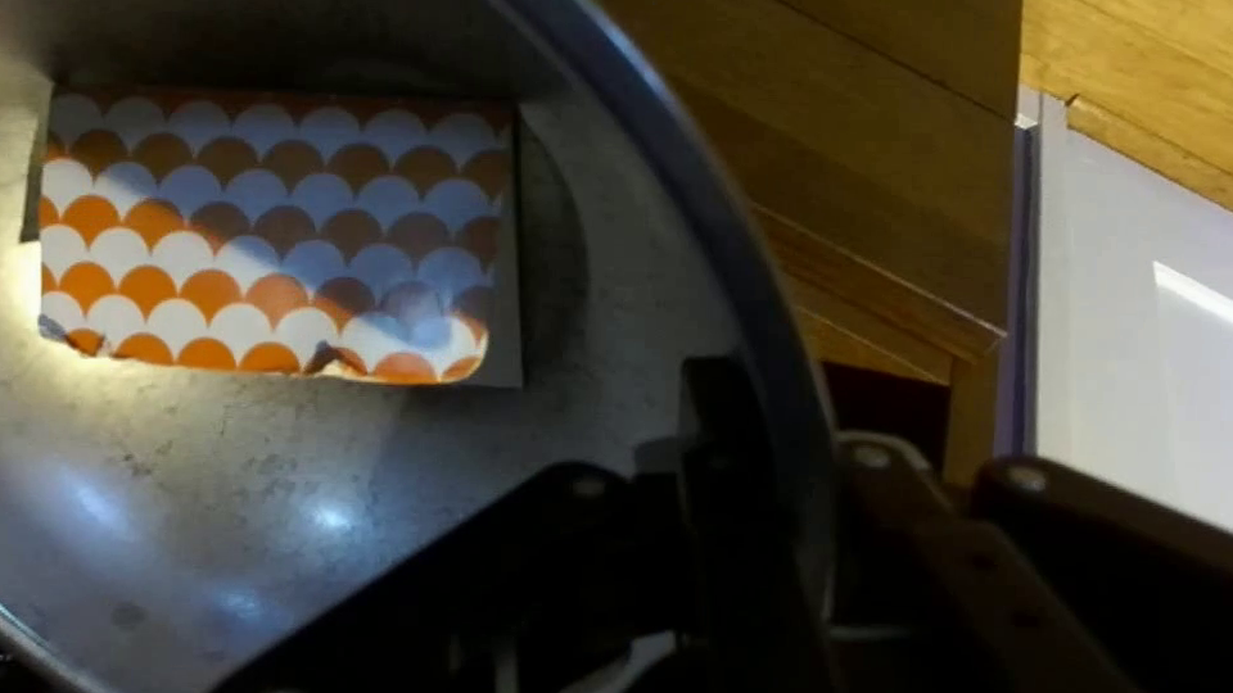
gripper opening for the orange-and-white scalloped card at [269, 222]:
1.9 in
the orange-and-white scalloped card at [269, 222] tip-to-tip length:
3.3 in
